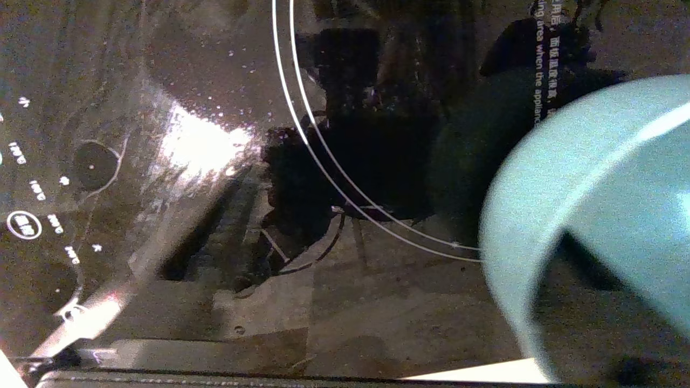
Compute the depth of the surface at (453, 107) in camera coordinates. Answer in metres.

Depth: 0.131m.

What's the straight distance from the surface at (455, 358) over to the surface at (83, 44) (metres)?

0.209m

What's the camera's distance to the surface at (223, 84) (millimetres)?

125mm.

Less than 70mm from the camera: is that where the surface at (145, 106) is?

no

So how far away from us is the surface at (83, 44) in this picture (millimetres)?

I'd estimate 118mm.

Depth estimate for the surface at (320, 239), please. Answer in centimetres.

It's about 15.1cm away.

